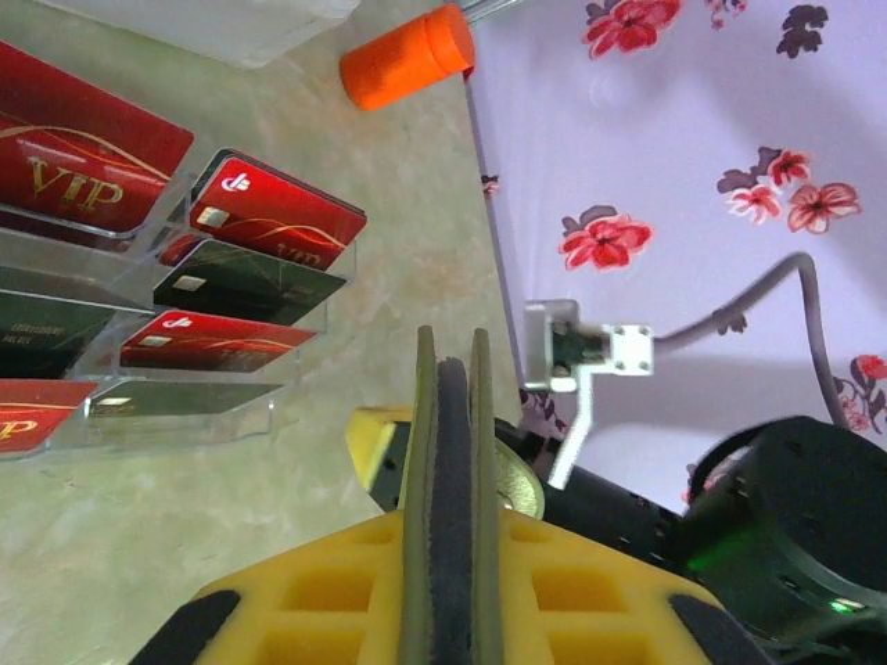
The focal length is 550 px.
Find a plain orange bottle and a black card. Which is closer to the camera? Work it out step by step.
Plain orange bottle: at (430, 49), depth ≈ 44.2 cm
Black card: at (223, 280), depth ≈ 23.4 cm
Comparison: 23.4 < 44.2
Answer: black card
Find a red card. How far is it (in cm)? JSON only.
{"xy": [183, 340], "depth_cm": 23.8}
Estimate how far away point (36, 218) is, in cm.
17.1
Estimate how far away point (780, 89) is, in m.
0.626
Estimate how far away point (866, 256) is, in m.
0.600
